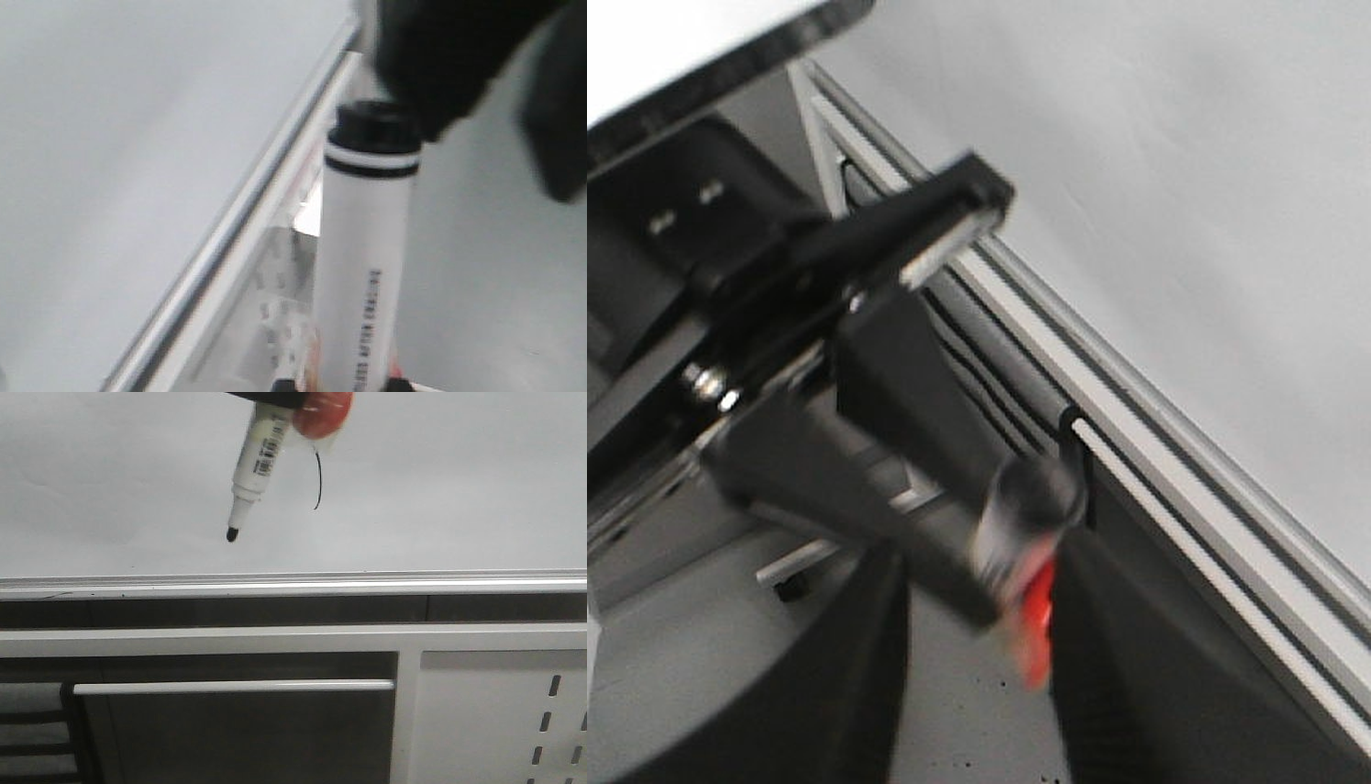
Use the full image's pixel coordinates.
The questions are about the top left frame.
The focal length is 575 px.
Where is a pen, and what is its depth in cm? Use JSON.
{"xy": [367, 257], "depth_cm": 8.7}
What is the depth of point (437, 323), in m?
1.266
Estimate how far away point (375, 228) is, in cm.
8.6
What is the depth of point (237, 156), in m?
0.384
